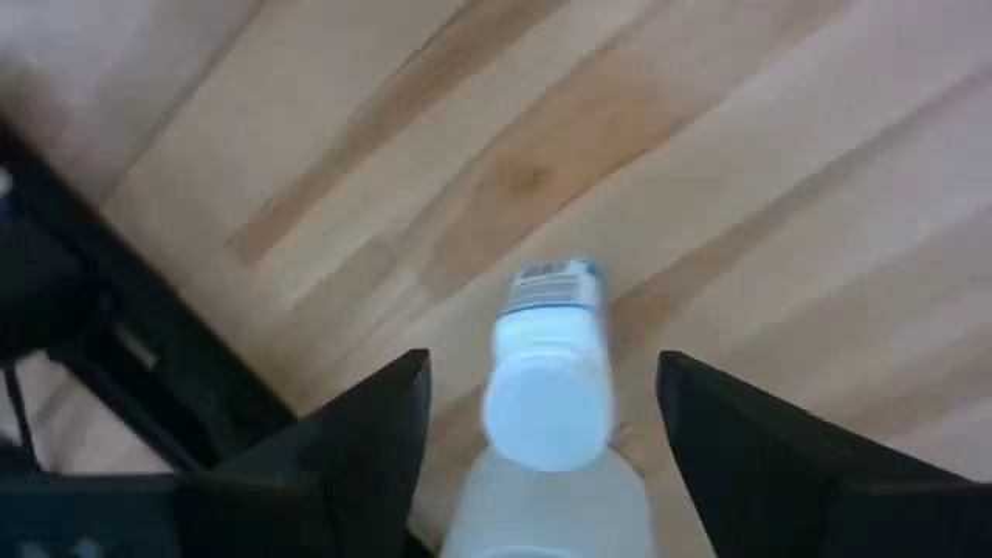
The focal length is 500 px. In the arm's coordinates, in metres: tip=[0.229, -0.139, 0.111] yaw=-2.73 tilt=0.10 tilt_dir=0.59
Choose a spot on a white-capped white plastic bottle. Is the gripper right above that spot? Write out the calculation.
White-capped white plastic bottle: at (549, 380)
Going straight down, the gripper lands at: (551, 232)
Error right in the picture ~ 0.001 m
Error up in the picture ~ -0.025 m
Picture right, in the arm's axes = (cos(yaw), sin(yaw)) = (cos(-2.73), sin(-2.73)) = (-0.916, -0.400)
Picture up, in the arm's axes = (-sin(yaw), cos(yaw)) = (0.400, -0.916)
Move = error right * picture right + error up * picture up = 0.001 * (-0.916, -0.400) + (-0.025) * (0.400, -0.916) = (-0.011, 0.023) m
New position = tip + move = (0.229, -0.139) + (-0.011, 0.023) = (0.218, -0.116) m
Distance to move = sqrt((-0.011)**2 + 0.023**2) = 0.025 m
Lined up (within 0.02 m)? 0.025 >= 0.02, so no
